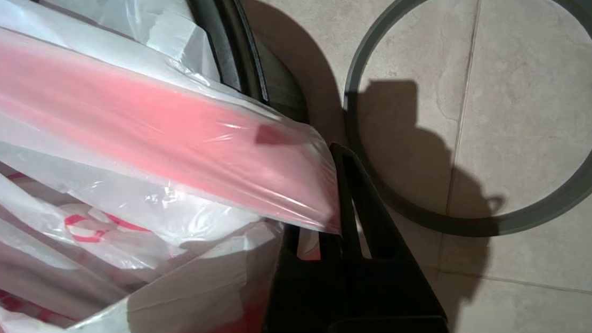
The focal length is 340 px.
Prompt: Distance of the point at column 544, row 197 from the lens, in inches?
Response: 13.0 inches.

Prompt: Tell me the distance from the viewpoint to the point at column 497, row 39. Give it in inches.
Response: 12.5 inches.

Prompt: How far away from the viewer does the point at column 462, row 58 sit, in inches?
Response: 12.9 inches.

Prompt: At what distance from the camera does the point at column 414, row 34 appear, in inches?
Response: 13.1 inches.

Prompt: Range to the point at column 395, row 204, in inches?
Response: 14.3 inches.

